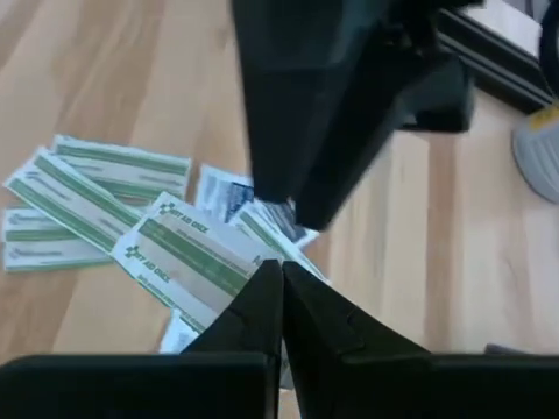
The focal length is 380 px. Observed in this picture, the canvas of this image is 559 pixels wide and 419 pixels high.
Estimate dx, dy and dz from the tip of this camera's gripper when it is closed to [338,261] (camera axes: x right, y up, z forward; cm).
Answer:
(4.5, -2.2, 19.0)

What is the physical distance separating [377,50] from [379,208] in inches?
8.37

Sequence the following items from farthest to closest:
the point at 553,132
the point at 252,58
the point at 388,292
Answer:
the point at 553,132, the point at 388,292, the point at 252,58

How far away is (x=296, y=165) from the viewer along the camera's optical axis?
117 millimetres

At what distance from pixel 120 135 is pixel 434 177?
0.288 meters

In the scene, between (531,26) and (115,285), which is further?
(531,26)

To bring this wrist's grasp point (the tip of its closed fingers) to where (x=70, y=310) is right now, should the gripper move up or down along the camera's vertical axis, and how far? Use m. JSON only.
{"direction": "down", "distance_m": 0.039}

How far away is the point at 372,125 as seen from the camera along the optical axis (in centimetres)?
13.1

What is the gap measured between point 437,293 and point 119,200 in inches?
10.58

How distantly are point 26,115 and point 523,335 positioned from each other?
44.5 centimetres

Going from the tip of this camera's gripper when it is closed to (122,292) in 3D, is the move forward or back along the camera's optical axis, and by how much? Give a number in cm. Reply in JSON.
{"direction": "forward", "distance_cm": 11.3}

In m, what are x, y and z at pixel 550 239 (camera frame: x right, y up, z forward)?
(0.287, -0.032, 0.427)

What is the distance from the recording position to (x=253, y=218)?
273mm

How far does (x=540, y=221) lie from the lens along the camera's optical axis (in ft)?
1.410

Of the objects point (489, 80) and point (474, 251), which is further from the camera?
point (489, 80)

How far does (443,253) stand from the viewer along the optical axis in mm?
352

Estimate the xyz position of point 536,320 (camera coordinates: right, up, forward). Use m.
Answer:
(0.242, -0.106, 0.380)

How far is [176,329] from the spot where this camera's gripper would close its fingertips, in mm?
147

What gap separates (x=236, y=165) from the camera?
0.284 meters

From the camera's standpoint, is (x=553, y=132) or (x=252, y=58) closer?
(x=252, y=58)

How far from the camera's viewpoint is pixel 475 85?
0.453m

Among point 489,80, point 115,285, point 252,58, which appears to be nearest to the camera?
point 252,58

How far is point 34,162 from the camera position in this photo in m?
0.220

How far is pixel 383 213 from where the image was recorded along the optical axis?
33.6 cm

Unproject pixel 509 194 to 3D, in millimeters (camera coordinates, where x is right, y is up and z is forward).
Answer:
(241, 15, 421)

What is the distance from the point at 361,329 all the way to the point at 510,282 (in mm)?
378

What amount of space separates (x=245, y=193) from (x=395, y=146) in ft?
0.548
